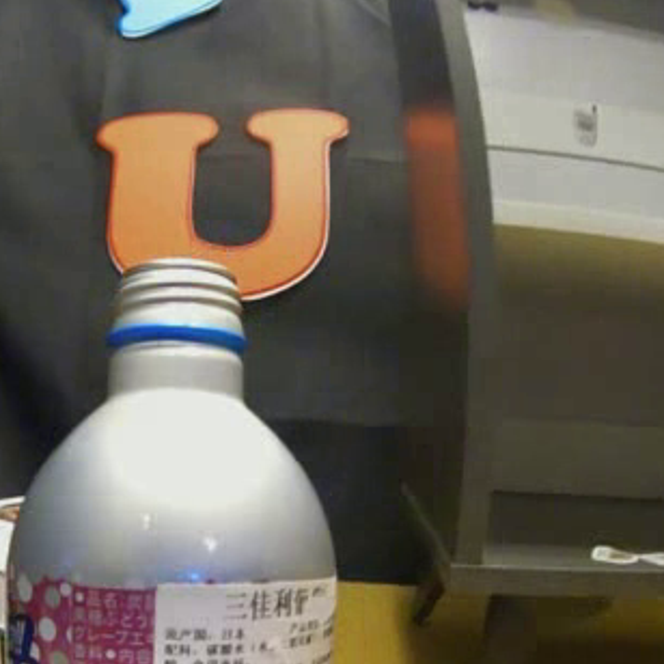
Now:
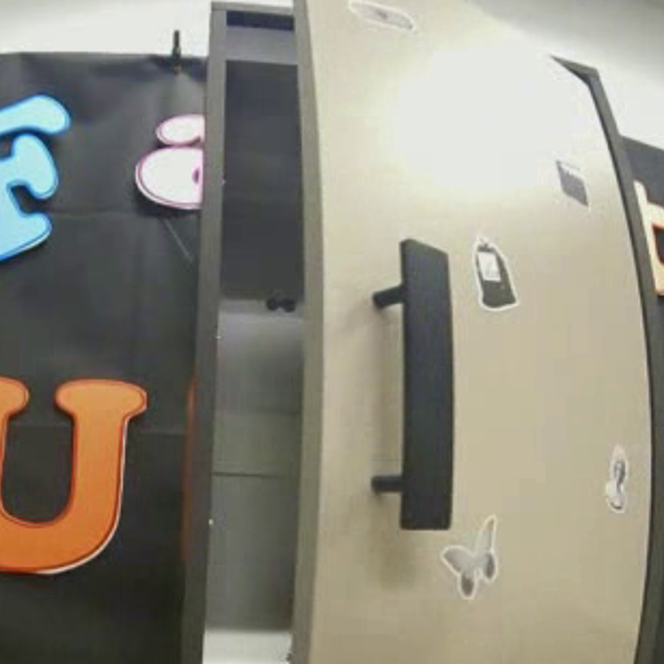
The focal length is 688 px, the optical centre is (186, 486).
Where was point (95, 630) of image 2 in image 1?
[305, 365]
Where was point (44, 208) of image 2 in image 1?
out of view
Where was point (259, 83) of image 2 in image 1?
out of view
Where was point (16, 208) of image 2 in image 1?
out of view
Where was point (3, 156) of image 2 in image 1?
out of view
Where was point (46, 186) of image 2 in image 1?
out of view
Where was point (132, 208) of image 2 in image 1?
out of view
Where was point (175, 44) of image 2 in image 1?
out of view
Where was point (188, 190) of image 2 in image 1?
out of view
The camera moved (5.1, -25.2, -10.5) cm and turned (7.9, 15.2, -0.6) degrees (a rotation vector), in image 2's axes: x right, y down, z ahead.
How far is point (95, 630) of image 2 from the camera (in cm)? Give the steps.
In image 1: (305, 365)
Lens distortion: too large to triangulate
Depth by eye ≈ 83.9 cm
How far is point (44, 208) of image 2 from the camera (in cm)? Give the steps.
In image 1: out of view, so can't triangulate
Depth by eye ≈ 94.1 cm
